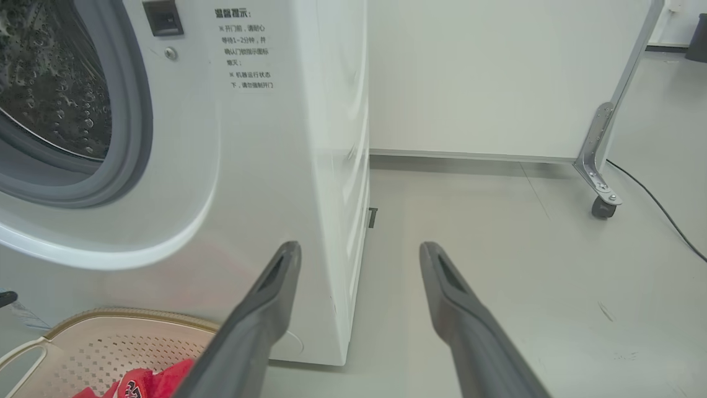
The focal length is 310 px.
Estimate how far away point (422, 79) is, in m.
0.712
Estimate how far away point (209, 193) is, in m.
0.258
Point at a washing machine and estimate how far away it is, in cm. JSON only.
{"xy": [159, 118], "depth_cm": 22.9}
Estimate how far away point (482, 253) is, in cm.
62.7
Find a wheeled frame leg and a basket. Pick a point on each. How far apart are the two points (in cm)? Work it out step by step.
Wheeled frame leg: pixel (608, 200), depth ≈ 66.6 cm
Basket: pixel (109, 341), depth ≈ 40.6 cm
Offset in the image plane ≈ 94.0 cm
Depth offset = 66.6 − 40.6 = 26.0 cm
Distance = √(offset in the image plane² + depth offset²) = √(94.0² + 26.0²) = 97.5 cm
